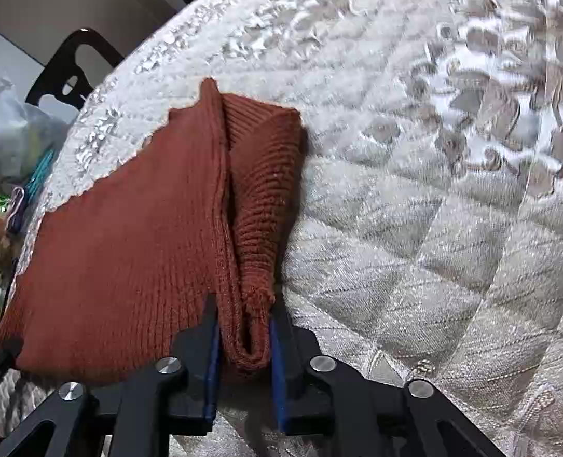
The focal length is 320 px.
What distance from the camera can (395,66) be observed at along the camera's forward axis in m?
0.151

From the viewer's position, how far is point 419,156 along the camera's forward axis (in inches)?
4.82

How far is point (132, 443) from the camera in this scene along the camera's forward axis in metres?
0.048

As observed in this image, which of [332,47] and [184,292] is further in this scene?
[332,47]

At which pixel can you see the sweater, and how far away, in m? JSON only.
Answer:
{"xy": [120, 249], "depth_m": 0.184}

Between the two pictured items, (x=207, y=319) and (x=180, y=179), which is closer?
(x=207, y=319)

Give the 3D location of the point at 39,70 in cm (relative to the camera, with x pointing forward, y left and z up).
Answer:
(97.4, 103.9, 70.4)

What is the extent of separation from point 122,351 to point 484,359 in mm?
155

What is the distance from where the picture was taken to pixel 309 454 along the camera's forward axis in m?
0.093

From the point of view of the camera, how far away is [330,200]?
139 millimetres

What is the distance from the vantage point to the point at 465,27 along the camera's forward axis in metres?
0.134

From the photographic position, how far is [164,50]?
1.432ft

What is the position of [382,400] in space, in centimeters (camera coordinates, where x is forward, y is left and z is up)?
(6.9, -2.6, -4.3)

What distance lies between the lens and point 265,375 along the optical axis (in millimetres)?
117

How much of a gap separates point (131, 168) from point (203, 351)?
0.216 m

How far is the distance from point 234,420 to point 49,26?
4.866 ft
